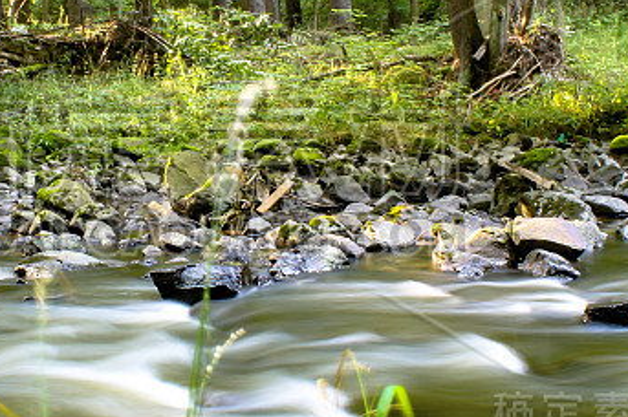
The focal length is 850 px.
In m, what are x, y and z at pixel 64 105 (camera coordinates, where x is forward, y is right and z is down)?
(11.20, -3.38, -1.41)

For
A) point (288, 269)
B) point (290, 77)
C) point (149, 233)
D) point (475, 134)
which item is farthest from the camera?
point (290, 77)

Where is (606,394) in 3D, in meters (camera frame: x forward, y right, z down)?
(4.35, 1.36, 0.88)

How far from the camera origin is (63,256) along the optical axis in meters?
7.11

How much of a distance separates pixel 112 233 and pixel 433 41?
918cm

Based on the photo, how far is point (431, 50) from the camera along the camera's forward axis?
534 inches

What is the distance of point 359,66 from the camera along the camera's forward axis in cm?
1201

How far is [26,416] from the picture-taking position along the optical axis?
158 inches

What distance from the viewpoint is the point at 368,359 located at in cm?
502

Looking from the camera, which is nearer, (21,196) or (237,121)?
(237,121)

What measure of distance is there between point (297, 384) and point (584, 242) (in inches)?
136

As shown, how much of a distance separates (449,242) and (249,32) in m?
8.41

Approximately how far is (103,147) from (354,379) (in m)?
5.98

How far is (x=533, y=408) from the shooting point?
13.9ft

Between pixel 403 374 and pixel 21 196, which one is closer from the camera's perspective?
pixel 403 374

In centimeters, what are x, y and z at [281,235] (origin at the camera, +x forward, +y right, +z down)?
(744, -30, 23)

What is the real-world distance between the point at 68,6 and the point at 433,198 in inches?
649

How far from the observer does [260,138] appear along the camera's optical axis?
9.72 metres

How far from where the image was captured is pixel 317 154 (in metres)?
9.20

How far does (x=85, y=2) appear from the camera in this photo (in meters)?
21.2

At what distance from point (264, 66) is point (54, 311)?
7.53m

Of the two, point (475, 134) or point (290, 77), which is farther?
point (290, 77)

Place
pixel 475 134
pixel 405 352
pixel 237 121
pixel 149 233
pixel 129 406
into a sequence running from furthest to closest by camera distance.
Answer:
pixel 475 134 > pixel 149 233 > pixel 405 352 > pixel 129 406 > pixel 237 121
